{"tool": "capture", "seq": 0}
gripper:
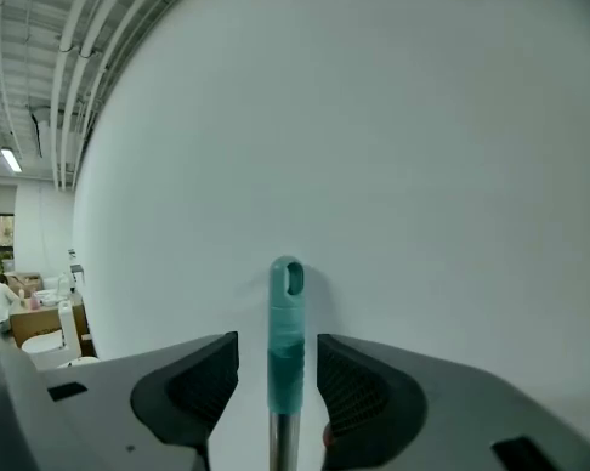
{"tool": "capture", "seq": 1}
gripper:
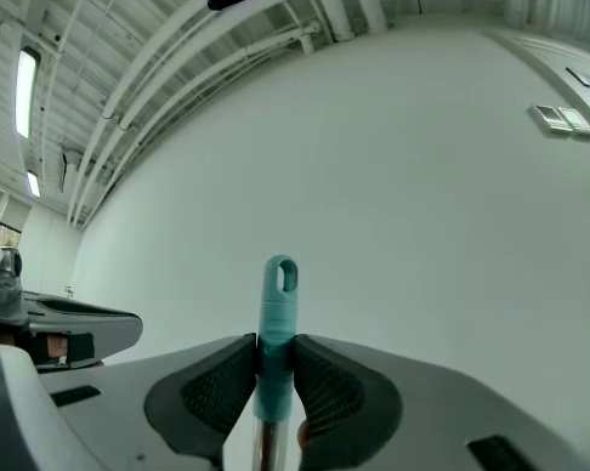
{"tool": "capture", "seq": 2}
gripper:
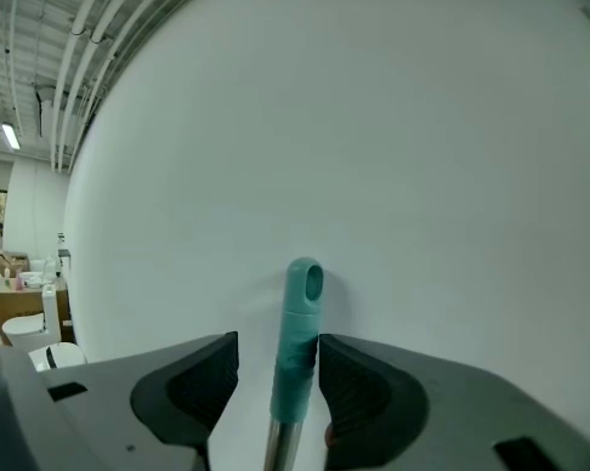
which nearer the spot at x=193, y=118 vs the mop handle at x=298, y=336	The mop handle at x=298, y=336.
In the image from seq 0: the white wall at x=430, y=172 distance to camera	10.1 cm.
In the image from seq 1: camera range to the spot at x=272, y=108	59.3 cm.
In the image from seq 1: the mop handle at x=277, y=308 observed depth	10.0 cm.
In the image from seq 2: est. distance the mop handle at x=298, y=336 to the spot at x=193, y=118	25.6 cm.
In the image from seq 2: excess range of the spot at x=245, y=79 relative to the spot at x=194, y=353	9.7 cm.
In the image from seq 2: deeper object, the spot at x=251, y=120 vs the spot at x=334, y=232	The spot at x=251, y=120.
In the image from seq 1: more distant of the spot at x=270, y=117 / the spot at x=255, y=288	The spot at x=270, y=117.
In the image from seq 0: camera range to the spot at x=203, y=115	18.1 cm.
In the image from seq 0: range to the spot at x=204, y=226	16.8 cm.
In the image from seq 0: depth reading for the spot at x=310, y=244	13.0 cm.
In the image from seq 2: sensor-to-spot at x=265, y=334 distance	13.4 cm.
